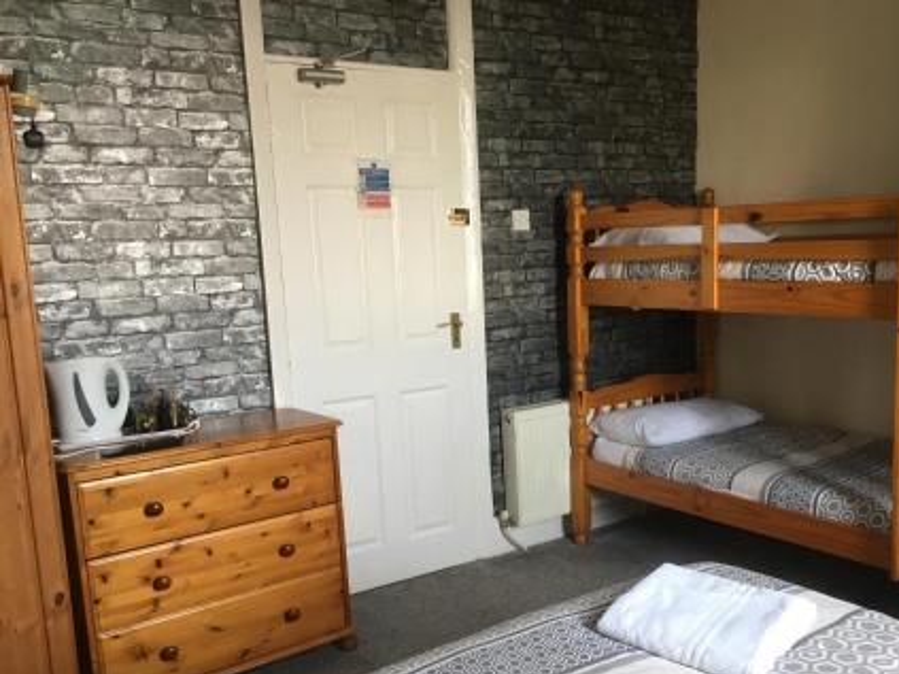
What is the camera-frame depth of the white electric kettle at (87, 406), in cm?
268.2
